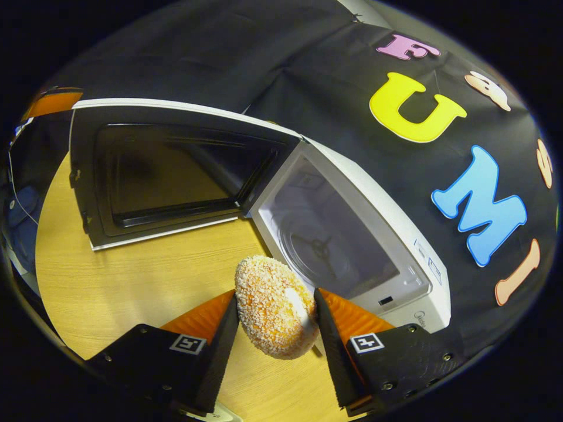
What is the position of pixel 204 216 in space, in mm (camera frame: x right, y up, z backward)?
(-146, -12, -333)

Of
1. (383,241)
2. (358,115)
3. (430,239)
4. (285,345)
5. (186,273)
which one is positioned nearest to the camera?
(285,345)

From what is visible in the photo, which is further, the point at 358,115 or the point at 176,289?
the point at 358,115

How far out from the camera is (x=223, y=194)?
1.137ft

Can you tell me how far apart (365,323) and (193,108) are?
25.0 centimetres

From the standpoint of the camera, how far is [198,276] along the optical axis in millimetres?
277

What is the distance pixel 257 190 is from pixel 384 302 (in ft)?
1.06

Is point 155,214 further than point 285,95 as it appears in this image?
No

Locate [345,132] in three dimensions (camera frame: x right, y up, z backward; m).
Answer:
(0.247, 0.342, -0.627)

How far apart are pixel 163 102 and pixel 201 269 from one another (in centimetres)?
29.0

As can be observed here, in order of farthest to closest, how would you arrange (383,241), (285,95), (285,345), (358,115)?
(285,95)
(358,115)
(383,241)
(285,345)

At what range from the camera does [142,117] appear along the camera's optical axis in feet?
0.38

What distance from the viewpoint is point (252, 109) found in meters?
0.81

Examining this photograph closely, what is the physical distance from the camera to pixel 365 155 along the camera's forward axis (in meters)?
0.59

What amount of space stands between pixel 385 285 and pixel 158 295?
0.33 metres

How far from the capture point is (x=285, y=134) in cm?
27.9

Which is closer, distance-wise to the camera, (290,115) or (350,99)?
(350,99)

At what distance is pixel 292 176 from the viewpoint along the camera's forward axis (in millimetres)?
391

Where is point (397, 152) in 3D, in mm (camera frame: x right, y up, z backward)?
(388, 224, -508)

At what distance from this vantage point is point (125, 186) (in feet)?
0.56

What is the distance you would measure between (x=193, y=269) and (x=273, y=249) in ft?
0.58

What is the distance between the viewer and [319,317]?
0.11 metres

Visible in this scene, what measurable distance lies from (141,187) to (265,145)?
0.20m
